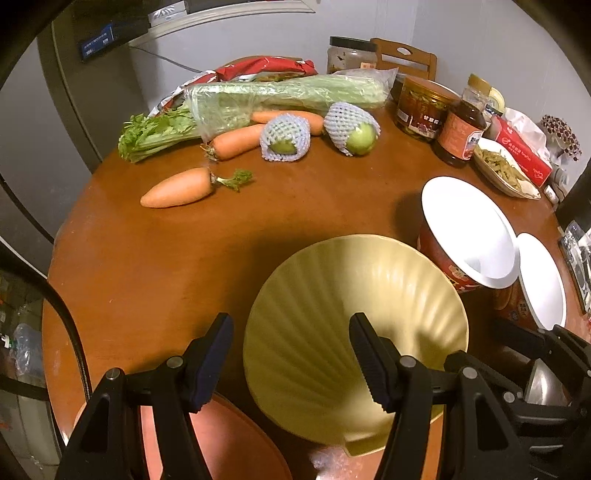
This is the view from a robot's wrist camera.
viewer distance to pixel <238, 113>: 23.7 cm
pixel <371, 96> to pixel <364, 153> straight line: 10.4 cm
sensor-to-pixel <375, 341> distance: 9.0 cm
